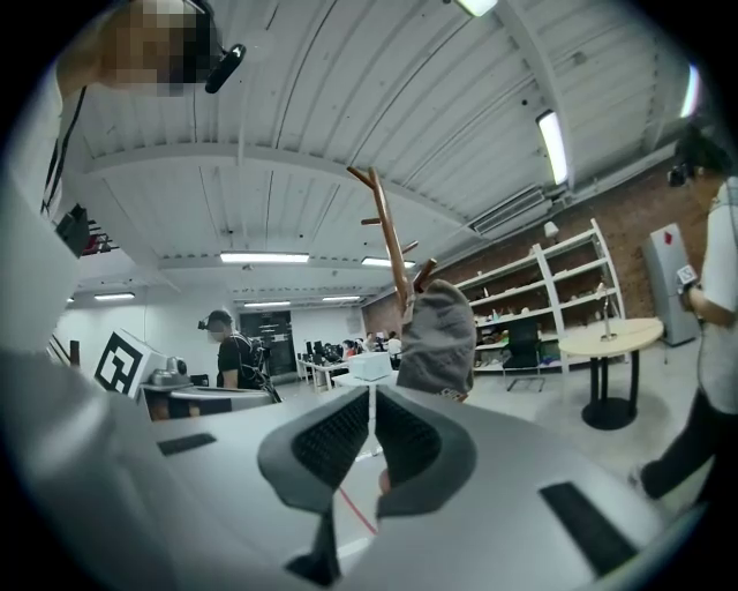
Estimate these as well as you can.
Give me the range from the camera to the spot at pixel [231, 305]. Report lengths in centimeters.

379.8 cm.

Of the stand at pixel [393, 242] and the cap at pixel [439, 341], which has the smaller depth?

The cap.

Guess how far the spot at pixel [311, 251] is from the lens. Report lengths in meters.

2.909 m.

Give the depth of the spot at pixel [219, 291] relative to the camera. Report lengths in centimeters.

319.1 cm.

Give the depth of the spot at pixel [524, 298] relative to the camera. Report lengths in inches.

92.2 in.

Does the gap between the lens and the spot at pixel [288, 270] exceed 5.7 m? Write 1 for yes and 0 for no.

0

